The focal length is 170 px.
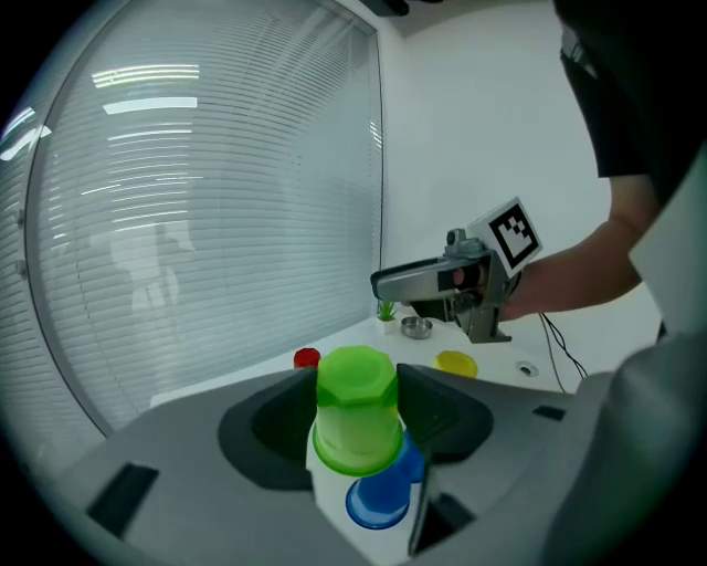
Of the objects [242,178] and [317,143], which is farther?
[317,143]

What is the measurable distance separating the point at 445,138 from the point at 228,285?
82.6 centimetres

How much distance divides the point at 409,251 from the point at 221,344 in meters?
0.681

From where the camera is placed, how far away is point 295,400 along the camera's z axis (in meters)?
0.066

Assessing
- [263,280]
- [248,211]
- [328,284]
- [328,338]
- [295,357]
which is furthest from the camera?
[328,284]

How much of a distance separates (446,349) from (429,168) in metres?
0.612

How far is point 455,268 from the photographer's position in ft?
0.467

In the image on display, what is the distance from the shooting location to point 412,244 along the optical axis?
0.612 m

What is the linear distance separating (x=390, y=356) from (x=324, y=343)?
0.620 feet

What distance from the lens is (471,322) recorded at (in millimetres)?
161

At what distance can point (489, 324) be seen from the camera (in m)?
0.156

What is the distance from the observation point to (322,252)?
1.715 ft

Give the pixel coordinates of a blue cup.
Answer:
[384, 491]

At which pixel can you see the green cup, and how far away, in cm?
[356,409], 8.1 cm

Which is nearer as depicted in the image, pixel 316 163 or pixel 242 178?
pixel 242 178

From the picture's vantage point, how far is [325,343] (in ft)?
1.507

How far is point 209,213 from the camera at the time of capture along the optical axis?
11.35 inches

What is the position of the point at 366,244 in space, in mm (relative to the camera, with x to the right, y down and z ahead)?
(48, -152, 652)

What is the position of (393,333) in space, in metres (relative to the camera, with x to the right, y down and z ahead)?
(0.127, 0.162, 0.513)
